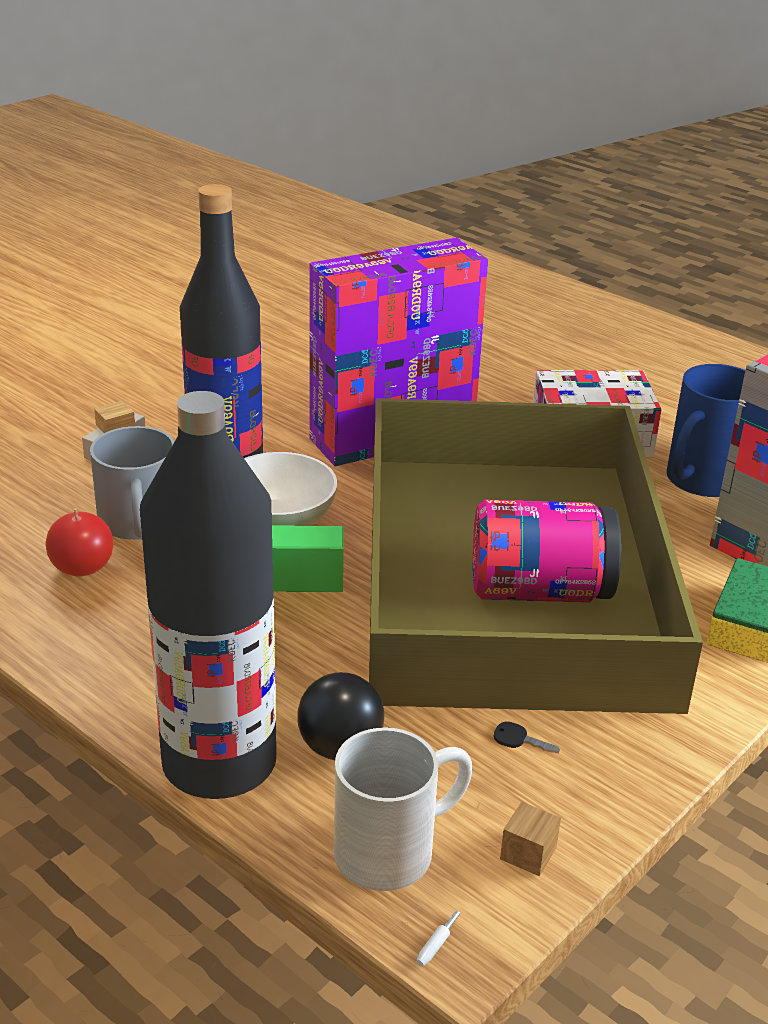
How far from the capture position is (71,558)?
1166 mm

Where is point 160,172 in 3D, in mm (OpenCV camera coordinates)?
(-356, -541, 2096)

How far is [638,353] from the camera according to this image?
1612mm

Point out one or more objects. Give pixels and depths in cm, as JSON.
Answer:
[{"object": "mug", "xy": [390, 826], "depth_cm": 87.4}]

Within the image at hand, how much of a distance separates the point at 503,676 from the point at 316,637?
0.179 m

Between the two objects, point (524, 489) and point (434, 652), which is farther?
point (524, 489)

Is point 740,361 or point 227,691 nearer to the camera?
point 227,691

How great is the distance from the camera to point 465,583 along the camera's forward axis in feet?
3.946

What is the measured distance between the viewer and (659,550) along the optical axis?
1.162m

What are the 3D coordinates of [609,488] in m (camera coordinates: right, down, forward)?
(0.231, -0.024, 1.346)

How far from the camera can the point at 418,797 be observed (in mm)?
868

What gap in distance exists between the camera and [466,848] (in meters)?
0.943

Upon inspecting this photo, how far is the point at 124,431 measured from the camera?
4.162 feet

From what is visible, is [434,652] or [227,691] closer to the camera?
[227,691]

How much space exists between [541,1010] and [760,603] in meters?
0.912

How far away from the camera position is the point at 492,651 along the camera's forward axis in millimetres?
1034

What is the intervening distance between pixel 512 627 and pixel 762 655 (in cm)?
21.4

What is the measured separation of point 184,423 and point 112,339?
0.806m
